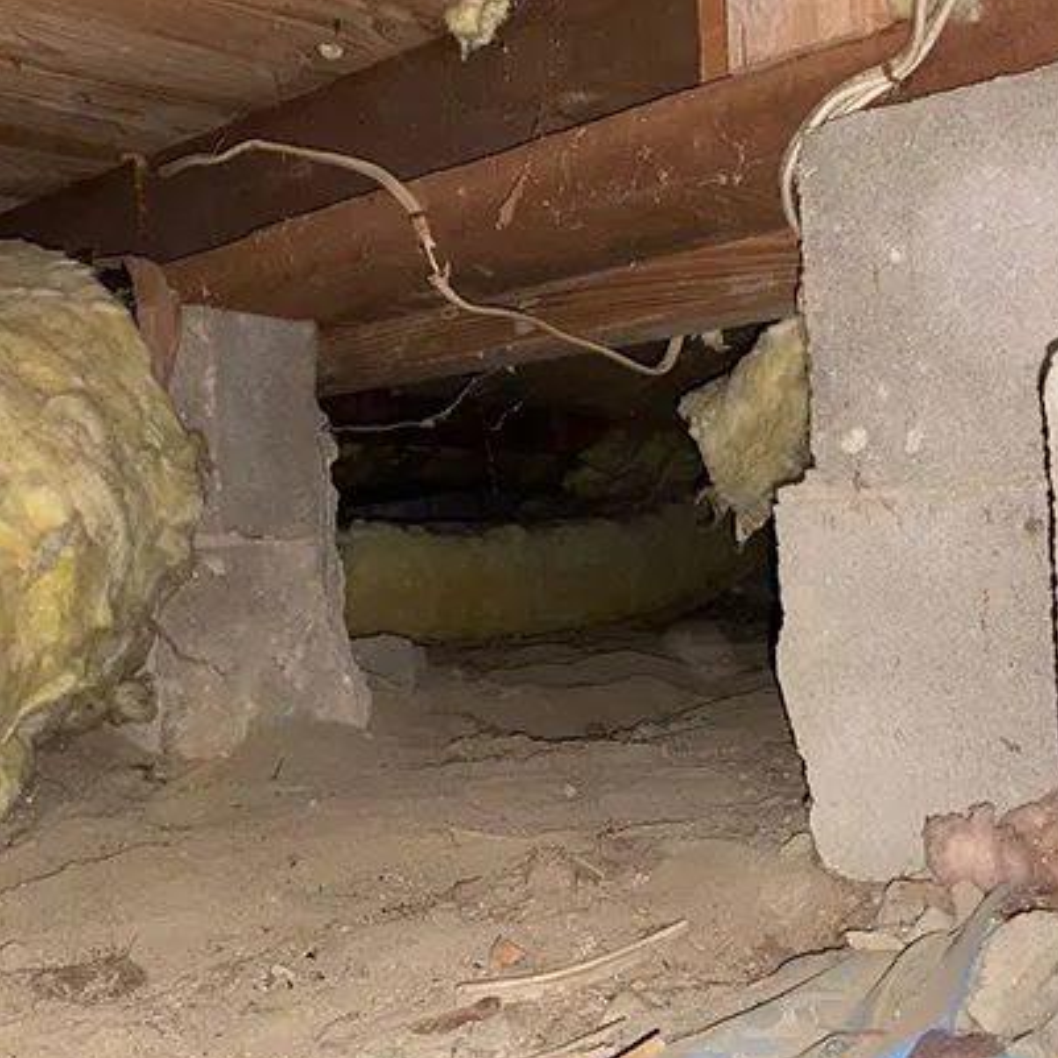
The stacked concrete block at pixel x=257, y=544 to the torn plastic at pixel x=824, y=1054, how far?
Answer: 80.9 cm
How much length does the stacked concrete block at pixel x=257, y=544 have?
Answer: 36.6 cm
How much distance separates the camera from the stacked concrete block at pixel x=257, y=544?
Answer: 154.9 cm
